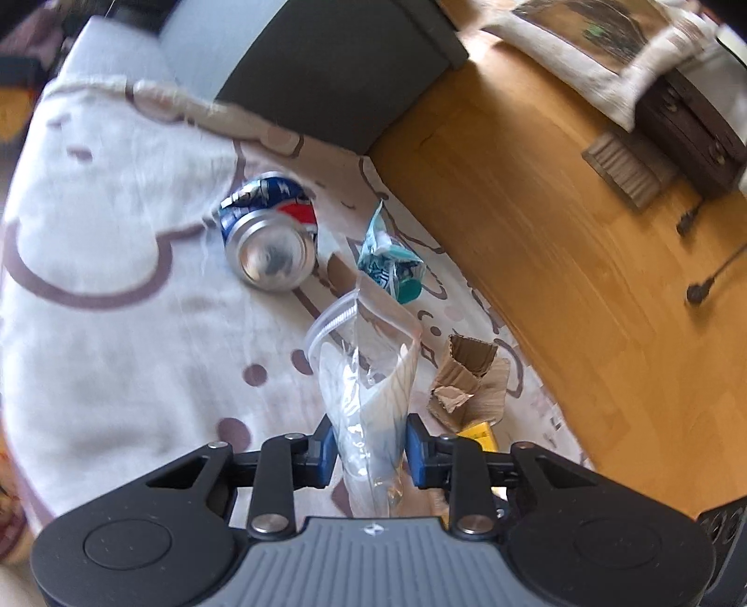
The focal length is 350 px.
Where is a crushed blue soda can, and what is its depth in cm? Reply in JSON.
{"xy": [271, 234], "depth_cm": 22.1}
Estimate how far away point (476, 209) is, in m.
0.549
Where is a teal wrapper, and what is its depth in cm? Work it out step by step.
Position in the image: (390, 262)
Opposite edges: (367, 230), (414, 299)
Span in pixels = sqrt((414 - 367)^2 + (299 - 230)^2) = 83 px
Real span ≈ 8.2 cm
Distance from the camera = focal length * real span / span in pixels = 350 * 8.2 / 83 = 34.6 cm
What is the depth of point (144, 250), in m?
0.186
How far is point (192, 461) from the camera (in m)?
0.083
